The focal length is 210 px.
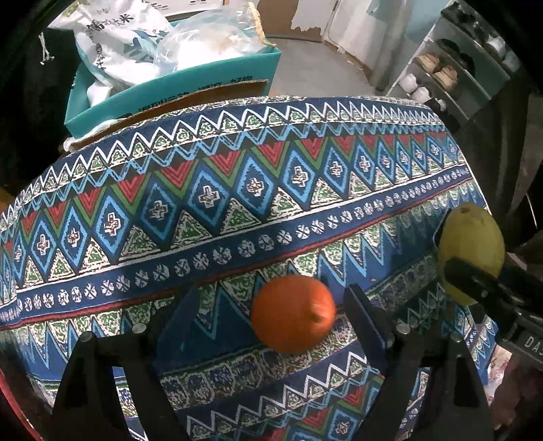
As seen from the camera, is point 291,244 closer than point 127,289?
No

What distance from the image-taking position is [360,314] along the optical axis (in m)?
0.088

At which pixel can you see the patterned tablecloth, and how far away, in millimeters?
(237, 189), 145 millimeters

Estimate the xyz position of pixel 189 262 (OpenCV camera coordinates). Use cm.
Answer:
(-5.2, 2.1, 12.7)

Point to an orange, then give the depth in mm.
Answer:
[292,312], 98 mm

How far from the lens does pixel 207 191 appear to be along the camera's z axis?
0.140 m

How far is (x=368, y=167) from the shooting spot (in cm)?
18.1

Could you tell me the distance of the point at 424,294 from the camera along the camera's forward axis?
157mm

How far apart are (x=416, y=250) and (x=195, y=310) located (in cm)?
20.2

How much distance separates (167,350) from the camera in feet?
0.226

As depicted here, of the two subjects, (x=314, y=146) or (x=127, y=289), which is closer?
(x=127, y=289)

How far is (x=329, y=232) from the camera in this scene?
15.7 centimetres

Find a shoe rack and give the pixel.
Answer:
[451,74]

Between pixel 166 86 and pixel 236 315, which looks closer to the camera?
pixel 236 315

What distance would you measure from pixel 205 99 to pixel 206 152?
0.202 m

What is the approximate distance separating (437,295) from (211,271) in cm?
22.1

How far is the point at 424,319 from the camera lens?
0.148 meters

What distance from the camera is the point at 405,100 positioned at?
0.208 metres

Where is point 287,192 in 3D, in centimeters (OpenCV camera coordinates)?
(1.3, -2.8, 15.6)

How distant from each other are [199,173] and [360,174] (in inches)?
5.54

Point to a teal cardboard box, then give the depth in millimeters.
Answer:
(176, 91), 227 millimeters
